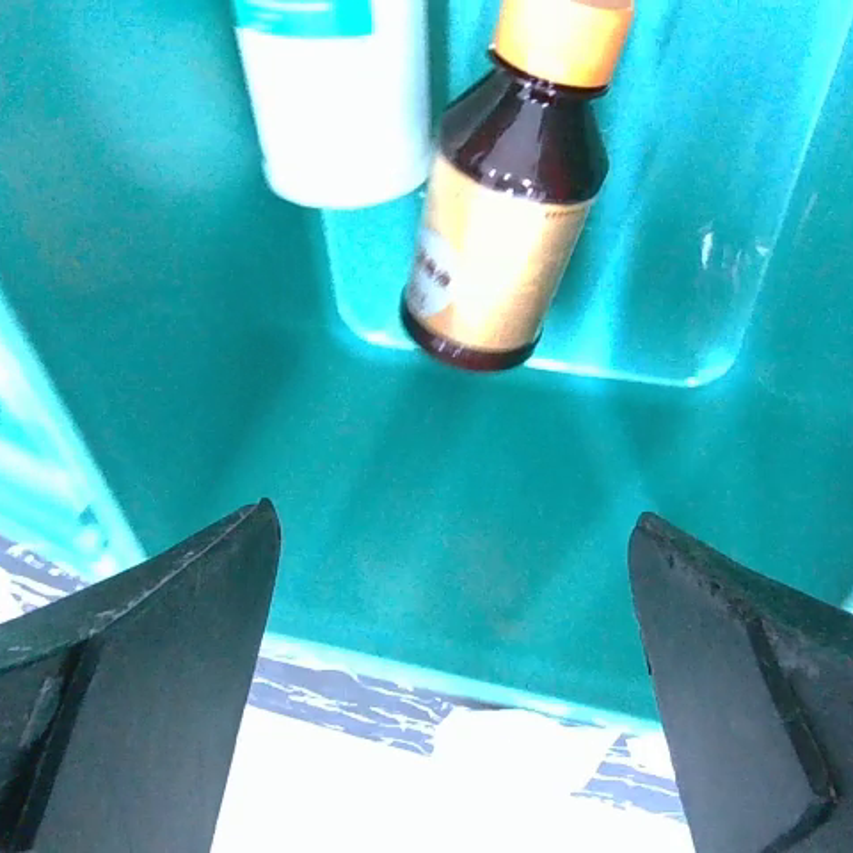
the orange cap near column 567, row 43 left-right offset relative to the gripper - right by 0.024 m
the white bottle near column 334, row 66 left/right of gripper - left
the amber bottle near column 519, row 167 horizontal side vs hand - right
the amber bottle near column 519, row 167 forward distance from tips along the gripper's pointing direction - 0.068 m
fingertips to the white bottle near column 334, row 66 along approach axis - 0.079 m
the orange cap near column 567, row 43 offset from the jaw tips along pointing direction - 0.074 m
